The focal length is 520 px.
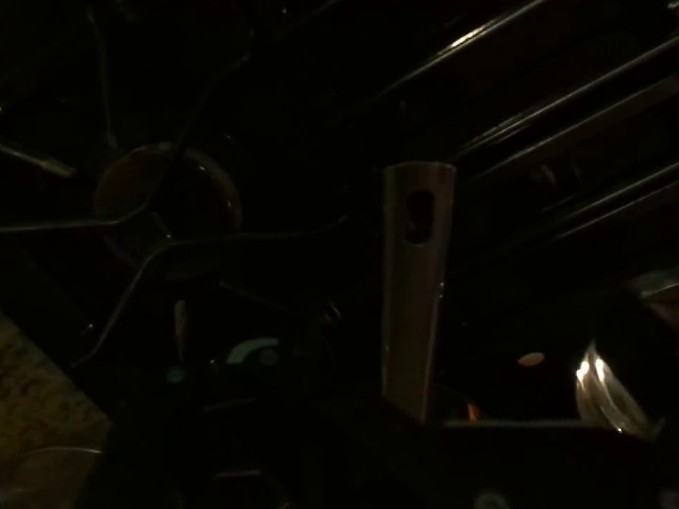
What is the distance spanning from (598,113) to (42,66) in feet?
1.054

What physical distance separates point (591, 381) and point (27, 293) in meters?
0.378

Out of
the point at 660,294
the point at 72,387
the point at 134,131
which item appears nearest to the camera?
the point at 660,294

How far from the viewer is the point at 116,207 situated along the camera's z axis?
0.335m

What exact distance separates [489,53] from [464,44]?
0.194ft

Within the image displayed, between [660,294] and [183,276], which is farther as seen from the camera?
[183,276]

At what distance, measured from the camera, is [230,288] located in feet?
1.080

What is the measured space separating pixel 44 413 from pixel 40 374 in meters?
0.043

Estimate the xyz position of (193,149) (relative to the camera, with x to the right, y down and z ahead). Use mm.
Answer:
(-92, -67, 333)

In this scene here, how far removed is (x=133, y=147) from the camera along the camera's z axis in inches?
13.05

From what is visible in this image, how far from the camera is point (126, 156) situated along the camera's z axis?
0.327 m

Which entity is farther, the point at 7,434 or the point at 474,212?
the point at 7,434

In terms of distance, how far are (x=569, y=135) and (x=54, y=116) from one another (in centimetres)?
32.0

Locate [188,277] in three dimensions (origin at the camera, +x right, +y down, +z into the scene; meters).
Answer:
(-0.101, 0.016, 0.353)

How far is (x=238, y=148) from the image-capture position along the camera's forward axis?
1.109ft

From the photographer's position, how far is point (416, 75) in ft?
0.877

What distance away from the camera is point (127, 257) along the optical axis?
1.127 feet

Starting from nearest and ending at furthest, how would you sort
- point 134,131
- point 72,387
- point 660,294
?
point 660,294 → point 134,131 → point 72,387

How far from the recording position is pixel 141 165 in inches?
12.92

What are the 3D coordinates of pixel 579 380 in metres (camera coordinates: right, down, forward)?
(0.132, 0.070, 0.281)

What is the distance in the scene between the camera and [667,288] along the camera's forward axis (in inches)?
10.66

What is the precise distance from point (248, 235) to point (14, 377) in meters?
0.279
